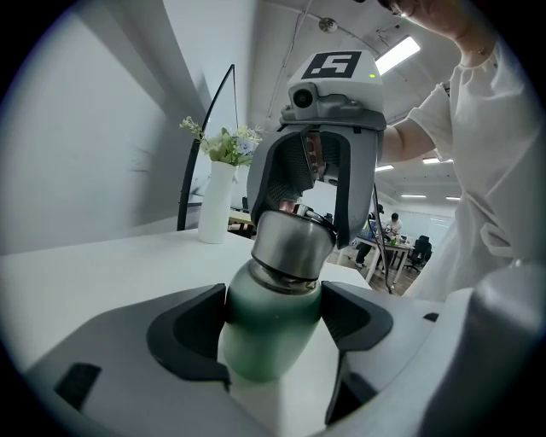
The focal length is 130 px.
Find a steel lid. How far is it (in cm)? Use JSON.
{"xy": [293, 243], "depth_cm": 7.4}
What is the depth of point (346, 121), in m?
0.085
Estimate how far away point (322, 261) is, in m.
0.082
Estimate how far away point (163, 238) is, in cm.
29.3
